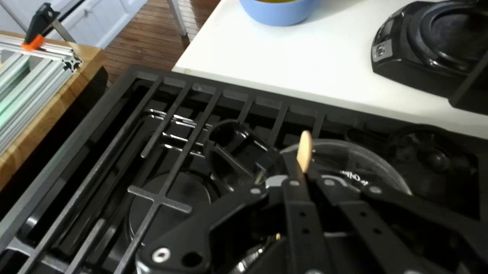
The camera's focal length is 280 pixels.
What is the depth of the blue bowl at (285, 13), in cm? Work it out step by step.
Real size ≈ 11.8 cm
Edge pixels: (247, 13), (311, 13)
Size in pixels = 311 - 247 = 64 px
Distance = focal length · real size / size in pixels = 280 · 11.8 / 64 = 51.6 cm
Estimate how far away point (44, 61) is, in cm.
53.4
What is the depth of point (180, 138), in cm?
43.3
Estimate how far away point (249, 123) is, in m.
0.409
